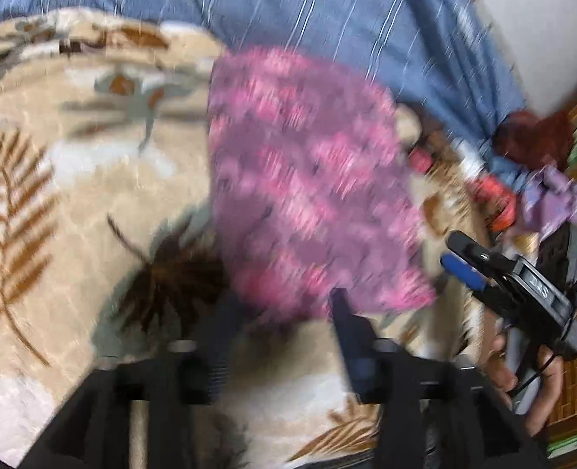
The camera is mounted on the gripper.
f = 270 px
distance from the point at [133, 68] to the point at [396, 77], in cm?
About 46.2 cm

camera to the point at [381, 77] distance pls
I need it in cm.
About 42.4 cm

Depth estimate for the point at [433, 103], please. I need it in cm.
About 49.7 cm

